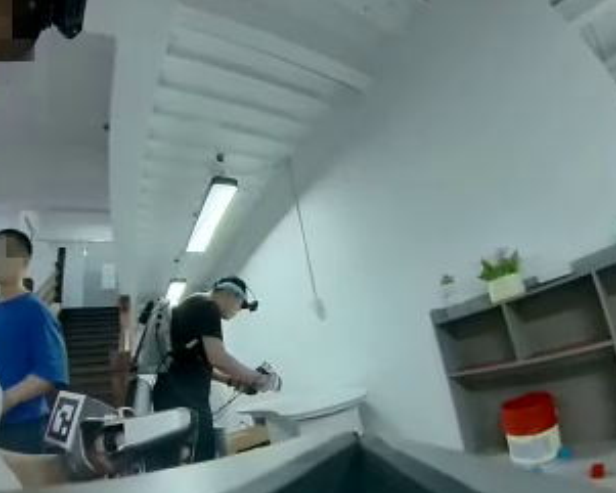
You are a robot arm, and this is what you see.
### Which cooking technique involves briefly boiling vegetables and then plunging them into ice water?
Blanching

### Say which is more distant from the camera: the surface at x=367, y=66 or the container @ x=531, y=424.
The surface at x=367, y=66

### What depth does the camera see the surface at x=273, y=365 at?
2.54 m

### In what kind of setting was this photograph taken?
The photograph was taken in an indoor room with white walls and a staircase in the background.

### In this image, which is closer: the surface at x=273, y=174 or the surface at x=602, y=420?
The surface at x=602, y=420

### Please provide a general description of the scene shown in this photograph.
The photograph shows an indoor space with white walls, a ribbed sloping ceiling and elongated ceiling lights. A person in a black shirt wearing head-mounted equipment and a backpack stands near a white surface holding a device, while a person in a blue shirt is partly visible at the left. On the right is a grey shelving unit with potted plants on top and a red and white container below.

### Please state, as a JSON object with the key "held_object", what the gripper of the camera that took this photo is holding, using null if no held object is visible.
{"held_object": null}

